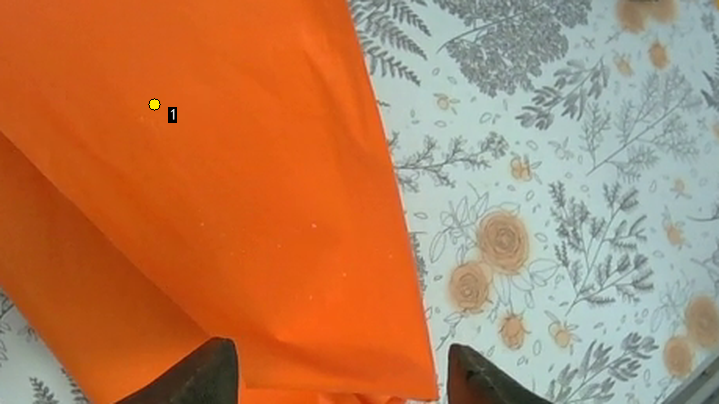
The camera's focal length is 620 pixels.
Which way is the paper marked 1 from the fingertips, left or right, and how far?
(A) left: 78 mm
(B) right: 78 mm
A
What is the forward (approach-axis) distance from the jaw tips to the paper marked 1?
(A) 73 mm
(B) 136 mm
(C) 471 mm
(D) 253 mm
B
